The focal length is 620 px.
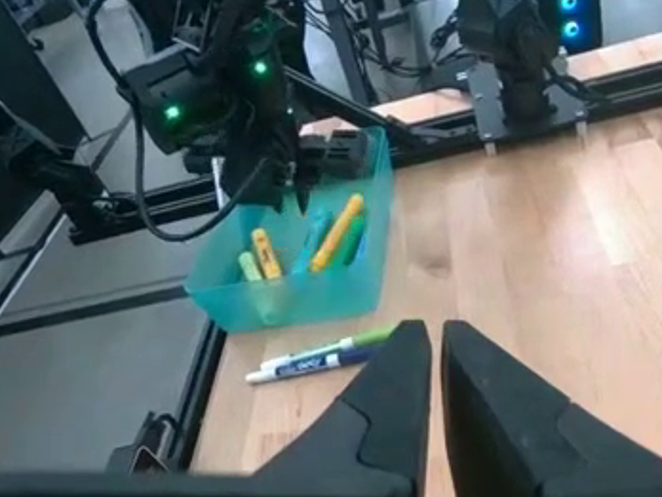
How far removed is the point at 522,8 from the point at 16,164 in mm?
643

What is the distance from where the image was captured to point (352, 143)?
59.8 cm

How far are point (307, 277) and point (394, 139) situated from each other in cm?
27.4

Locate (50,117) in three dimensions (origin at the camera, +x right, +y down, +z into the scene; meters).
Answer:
(-1.617, -0.760, 3.758)

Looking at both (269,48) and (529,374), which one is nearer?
(529,374)

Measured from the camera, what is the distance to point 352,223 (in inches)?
27.26

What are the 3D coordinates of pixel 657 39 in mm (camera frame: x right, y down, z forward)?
(447, -286, 818)

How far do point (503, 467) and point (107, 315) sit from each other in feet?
8.017

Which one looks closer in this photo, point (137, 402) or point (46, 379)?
point (137, 402)

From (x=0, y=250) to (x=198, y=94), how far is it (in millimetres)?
2908

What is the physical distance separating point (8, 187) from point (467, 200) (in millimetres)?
3120

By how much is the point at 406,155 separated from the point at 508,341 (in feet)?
1.094

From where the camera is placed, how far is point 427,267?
24.36 inches

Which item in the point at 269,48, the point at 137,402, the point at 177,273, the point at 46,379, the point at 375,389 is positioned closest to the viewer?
the point at 375,389

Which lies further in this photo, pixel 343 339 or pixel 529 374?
pixel 343 339

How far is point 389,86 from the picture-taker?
267.1cm

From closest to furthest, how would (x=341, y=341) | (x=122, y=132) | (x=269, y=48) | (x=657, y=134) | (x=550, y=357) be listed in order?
(x=550, y=357)
(x=269, y=48)
(x=341, y=341)
(x=657, y=134)
(x=122, y=132)

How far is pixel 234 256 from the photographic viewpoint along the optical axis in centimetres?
71.1

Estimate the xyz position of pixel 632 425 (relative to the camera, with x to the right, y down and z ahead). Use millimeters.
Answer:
(209, 123, 412)

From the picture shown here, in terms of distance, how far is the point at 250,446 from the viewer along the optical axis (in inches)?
20.55

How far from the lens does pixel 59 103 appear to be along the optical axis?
12.831ft

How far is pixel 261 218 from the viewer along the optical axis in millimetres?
798

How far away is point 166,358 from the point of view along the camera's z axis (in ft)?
6.644
